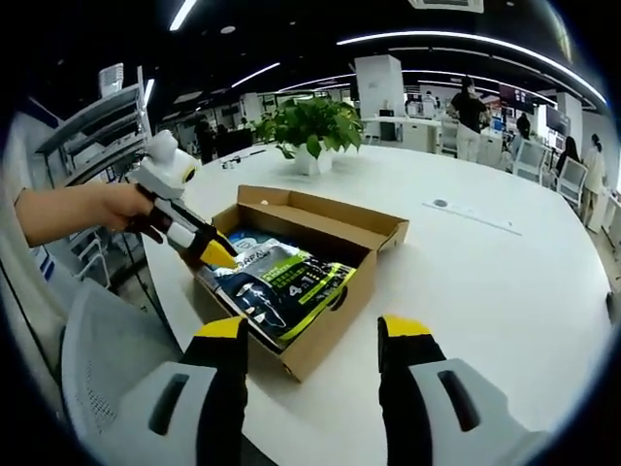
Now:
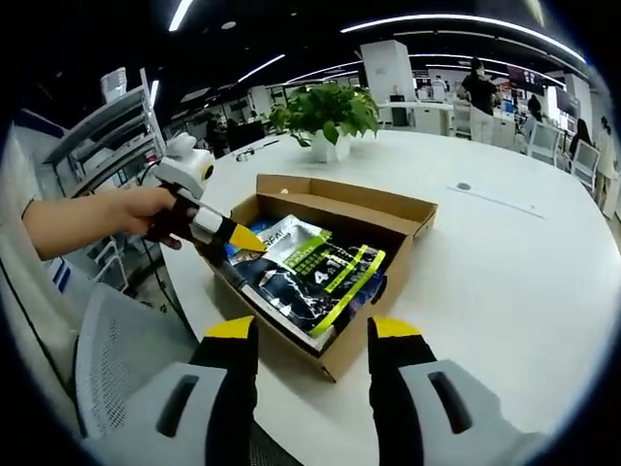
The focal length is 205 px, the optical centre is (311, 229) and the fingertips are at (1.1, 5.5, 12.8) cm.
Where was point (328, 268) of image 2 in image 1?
[302, 283]
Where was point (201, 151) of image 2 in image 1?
[184, 156]
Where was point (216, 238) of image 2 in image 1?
[195, 243]
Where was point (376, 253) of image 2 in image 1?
[349, 271]
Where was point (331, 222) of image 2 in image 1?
[304, 236]
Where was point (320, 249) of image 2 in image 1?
[297, 266]
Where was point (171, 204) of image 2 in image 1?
[147, 209]
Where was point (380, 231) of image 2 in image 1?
[348, 246]
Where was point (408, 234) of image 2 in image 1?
[372, 249]
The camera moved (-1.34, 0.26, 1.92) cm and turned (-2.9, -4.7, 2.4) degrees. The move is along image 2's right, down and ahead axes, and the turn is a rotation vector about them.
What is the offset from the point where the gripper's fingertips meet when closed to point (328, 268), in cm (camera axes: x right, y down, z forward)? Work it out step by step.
Match in image 1: (302, 283)
Lens distortion: too large to triangulate
Depth ≈ 21.5 cm
Right of the camera = (x - centre x) * depth / focal length = (328 - 311) * 21.5 / 205 = 1.8 cm
Down from the camera = (y - centre y) * depth / focal length = (268 - 229) * 21.5 / 205 = 4.1 cm
Offset = (right, down, depth) - fingertips = (1.8, 4.1, 21.5) - (1.1, 5.5, 12.8) = (0.7, -1.4, 8.7) cm
Is that point where the fingertips would close? no
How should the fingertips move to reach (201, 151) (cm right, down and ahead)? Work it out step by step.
Match in image 1: (184, 156)
Lens distortion: too large to triangulate
Depth ≈ 23.9 cm
Right of the camera ≈ -15.2 cm
Down from the camera ≈ -10.7 cm
Offset = (right, down, depth) - fingertips = (-15.2, -10.7, 23.9) - (1.1, 5.5, 12.8) = (-16.3, -16.2, 11.1) cm
Is that point where the fingertips would close? no
